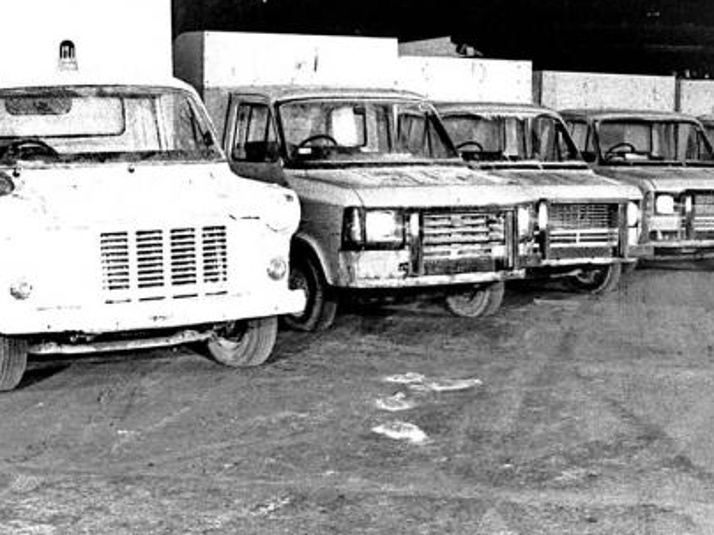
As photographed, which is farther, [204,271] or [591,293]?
[591,293]

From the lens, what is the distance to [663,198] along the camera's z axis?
39.2 feet

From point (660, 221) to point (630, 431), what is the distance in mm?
5802

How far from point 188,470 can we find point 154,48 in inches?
191

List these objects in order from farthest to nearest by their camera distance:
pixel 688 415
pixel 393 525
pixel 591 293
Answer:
pixel 591 293 → pixel 688 415 → pixel 393 525

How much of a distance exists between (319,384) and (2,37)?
344 centimetres

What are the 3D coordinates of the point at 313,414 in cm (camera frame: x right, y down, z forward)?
(-23, 79, 685)

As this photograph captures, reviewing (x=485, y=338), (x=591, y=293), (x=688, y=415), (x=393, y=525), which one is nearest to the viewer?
(x=393, y=525)

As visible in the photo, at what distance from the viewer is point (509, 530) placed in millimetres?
4907

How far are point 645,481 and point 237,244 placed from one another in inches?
117

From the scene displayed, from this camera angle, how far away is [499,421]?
6707 millimetres

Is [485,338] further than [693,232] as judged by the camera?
No

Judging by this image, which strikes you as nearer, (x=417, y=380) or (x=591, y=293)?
(x=417, y=380)

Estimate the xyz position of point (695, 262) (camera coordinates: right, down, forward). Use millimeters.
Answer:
(3741, -59, 13778)

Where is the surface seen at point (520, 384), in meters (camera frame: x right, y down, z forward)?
(0.99, 0.70, 7.64)

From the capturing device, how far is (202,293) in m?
7.38

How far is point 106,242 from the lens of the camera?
7106 millimetres

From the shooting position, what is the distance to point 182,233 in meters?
7.33

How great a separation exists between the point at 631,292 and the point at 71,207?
238 inches

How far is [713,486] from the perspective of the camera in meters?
5.50

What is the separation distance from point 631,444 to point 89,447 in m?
2.66

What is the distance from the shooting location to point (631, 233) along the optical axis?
10621mm

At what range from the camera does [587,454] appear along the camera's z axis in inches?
237
